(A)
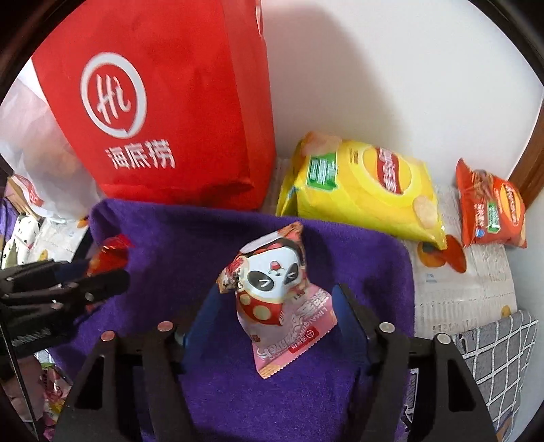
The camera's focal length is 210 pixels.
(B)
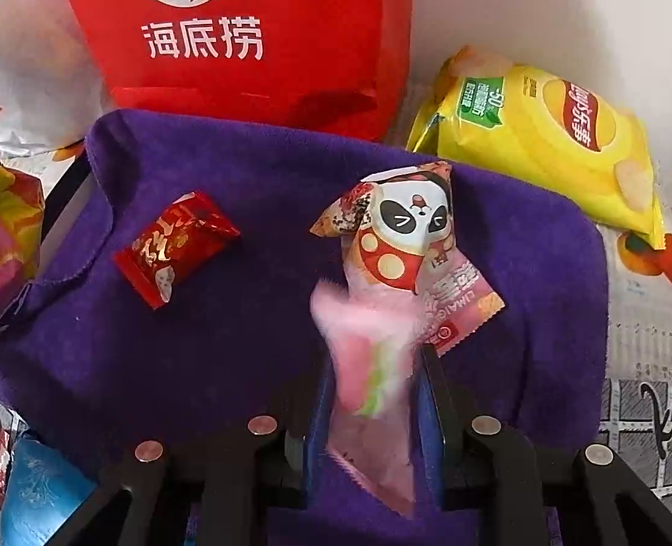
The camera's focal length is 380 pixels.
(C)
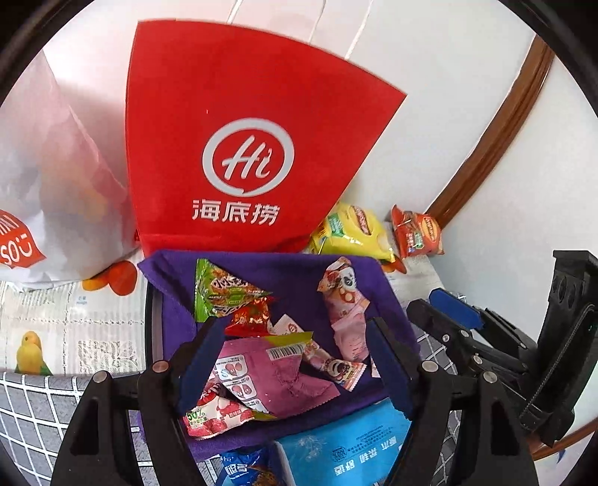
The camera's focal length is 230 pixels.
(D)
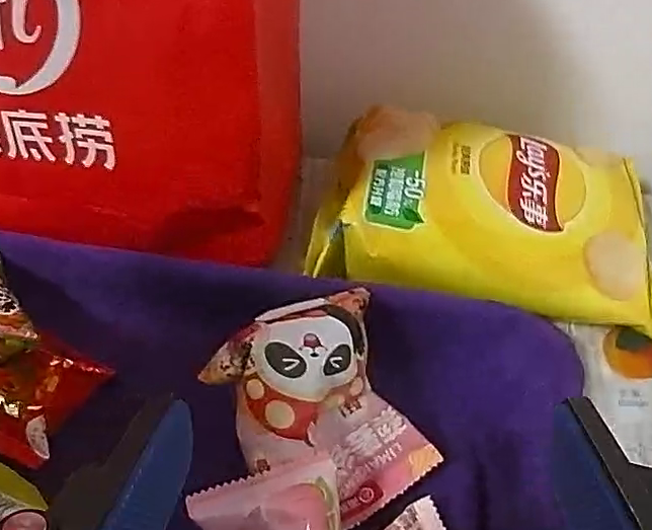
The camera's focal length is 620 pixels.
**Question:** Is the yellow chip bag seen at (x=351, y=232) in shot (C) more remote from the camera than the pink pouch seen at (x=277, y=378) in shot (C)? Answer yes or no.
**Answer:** yes

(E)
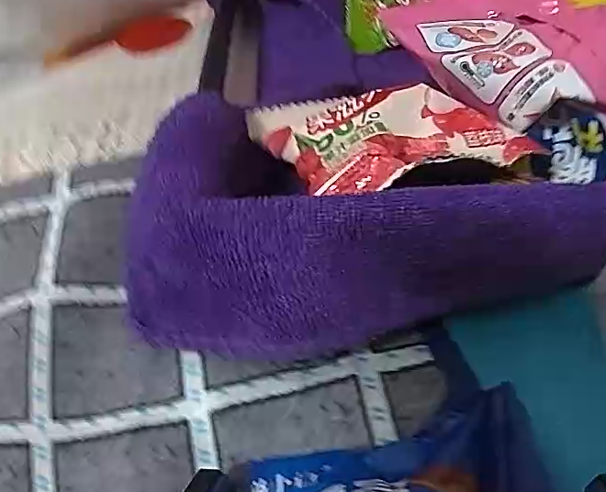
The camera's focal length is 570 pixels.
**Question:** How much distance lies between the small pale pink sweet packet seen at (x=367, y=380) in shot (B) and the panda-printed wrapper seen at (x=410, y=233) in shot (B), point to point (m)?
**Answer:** about 0.059 m

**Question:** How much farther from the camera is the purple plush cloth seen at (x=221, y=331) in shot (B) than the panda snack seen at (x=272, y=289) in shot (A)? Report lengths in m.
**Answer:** 0.063 m

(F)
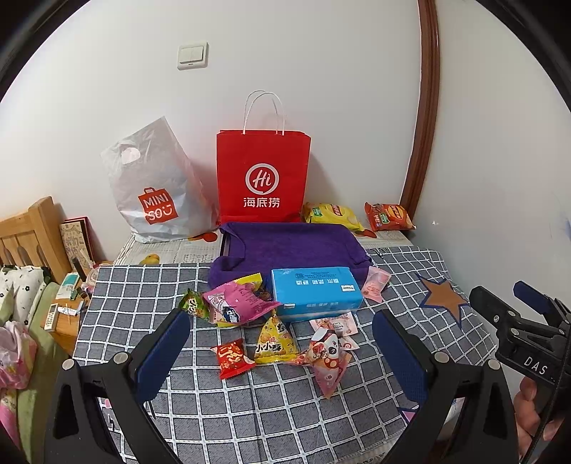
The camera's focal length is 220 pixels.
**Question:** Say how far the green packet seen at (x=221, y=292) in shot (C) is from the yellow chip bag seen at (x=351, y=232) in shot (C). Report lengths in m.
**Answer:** about 0.247 m

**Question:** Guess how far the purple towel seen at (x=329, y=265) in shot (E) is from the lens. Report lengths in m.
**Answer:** about 0.120 m

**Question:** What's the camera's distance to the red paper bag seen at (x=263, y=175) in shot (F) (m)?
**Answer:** about 0.530 m

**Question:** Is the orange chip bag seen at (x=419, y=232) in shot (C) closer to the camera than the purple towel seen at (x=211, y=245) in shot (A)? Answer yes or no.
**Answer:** no

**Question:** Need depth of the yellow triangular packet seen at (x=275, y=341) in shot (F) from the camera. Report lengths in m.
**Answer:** about 0.307 m

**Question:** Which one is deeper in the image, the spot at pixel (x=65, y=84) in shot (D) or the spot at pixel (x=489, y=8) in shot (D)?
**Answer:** the spot at pixel (x=489, y=8) in shot (D)

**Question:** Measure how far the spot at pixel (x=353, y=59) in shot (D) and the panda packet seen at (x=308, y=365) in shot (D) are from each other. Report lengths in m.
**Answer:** about 0.205 m

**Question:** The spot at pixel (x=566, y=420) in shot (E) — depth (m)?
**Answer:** about 0.119 m

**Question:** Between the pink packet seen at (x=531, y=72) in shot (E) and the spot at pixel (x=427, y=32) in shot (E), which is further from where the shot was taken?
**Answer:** the spot at pixel (x=427, y=32) in shot (E)

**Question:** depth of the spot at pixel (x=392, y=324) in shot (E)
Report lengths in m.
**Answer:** about 0.129 m

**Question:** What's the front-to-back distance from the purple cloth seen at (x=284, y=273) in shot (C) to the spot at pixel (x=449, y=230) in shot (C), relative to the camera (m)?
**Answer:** about 0.264 m

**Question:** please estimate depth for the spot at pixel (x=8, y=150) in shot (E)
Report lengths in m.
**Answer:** about 0.218 m

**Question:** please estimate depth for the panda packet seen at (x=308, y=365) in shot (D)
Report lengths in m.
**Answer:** about 0.222 m

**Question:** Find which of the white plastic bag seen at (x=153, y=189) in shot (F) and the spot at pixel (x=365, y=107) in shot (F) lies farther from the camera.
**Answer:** the spot at pixel (x=365, y=107) in shot (F)

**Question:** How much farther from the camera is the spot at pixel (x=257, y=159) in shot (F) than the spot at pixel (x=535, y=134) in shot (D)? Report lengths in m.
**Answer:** 0.129 m

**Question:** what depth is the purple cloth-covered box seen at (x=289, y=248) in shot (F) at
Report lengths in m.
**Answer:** about 0.556 m

